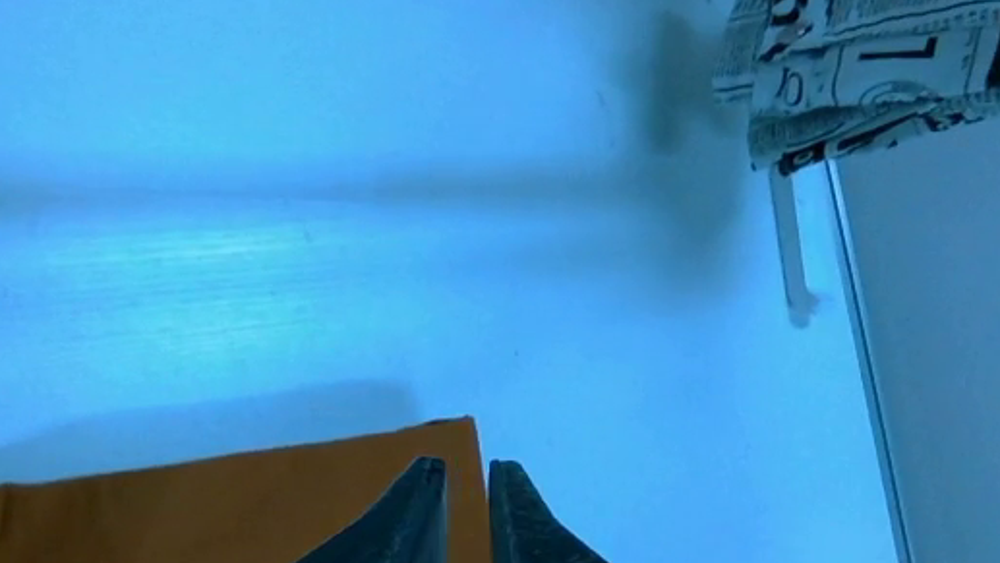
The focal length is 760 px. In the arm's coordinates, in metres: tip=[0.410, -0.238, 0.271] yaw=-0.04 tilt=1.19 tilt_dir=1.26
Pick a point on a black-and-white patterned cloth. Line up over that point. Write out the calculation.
Black-and-white patterned cloth: pixel (877, 31)
Spot straight below the gripper: (204, 517)
Gap right in the image ≈ 0.307 m
Gap up in the image ≈ 0.270 m
Image right, in the arm's axes = (cos(yaw), sin(yaw)) = (cos(-0.04), sin(-0.04)) = (0.999, -0.040)
Image up, in the arm's axes = (-sin(yaw), cos(yaw)) = (0.040, 0.999)
Move = gap right · image right + gap up · image up = 0.307 · (0.999, -0.040) + 0.270 · (0.040, 0.999) = (0.317, 0.257) m
New position = tip + move = (0.410, -0.238) + (0.317, 0.257) = (0.727, 0.019) m
Distance to move = √(0.317² + 0.257²) = 0.408 m
Lined up already (within 0.02 m)? 0.408 ≥ 0.02, so no
